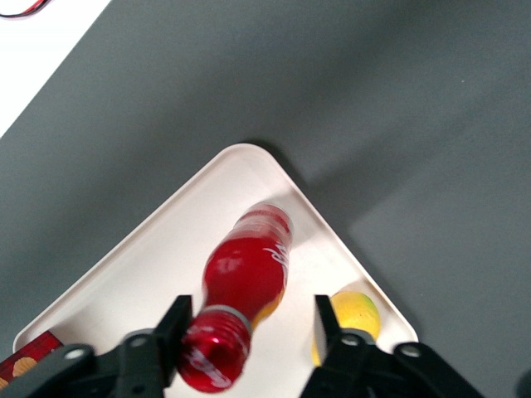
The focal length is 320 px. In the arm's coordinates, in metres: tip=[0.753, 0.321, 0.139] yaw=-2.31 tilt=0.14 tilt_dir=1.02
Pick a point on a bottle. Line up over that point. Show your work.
Bottle: at (246, 269)
Where the gripper would land: (249, 309)
Error right in the image ~ -0.004 m
Error up in the image ~ 0.015 m
Image right, in the arm's axes = (cos(yaw), sin(yaw)) = (cos(-2.31), sin(-2.31)) = (-0.674, -0.739)
Image up, in the arm's axes = (-sin(yaw), cos(yaw)) = (0.739, -0.674)
Move = error right * image right + error up * image up = -0.004 * (-0.674, -0.739) + 0.015 * (0.739, -0.674) = (0.014, -0.007) m
New position = tip + move = (0.753, 0.321) + (0.014, -0.007) = (0.767, 0.314) m
Length of the move = sqrt(0.014**2 + (-0.007)**2) = 0.016 m
Already lined up (within 0.02 m)? 0.016 < 0.02, so yes
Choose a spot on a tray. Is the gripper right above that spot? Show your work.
Tray: at (126, 292)
Where the gripper would land: (249, 309)
Error right in the image ~ -0.165 m
Error up in the image ~ -0.070 m, ignoring height (the point only appears above the landing spot because of the viewpoint)
Image right, in the arm's axes = (cos(yaw), sin(yaw)) = (cos(-2.31), sin(-2.31)) = (-0.674, -0.739)
Image up, in the arm's axes = (-sin(yaw), cos(yaw)) = (0.739, -0.674)
Move = error right * image right + error up * image up = -0.165 * (-0.674, -0.739) + (-0.070) * (0.739, -0.674) = (0.059, 0.169) m
New position = tip + move = (0.753, 0.321) + (0.059, 0.169) = (0.812, 0.490) m
Length of the move = sqrt(0.059**2 + 0.169**2) = 0.179 m
Lined up (within 0.02 m)? 0.179 >= 0.02, so no
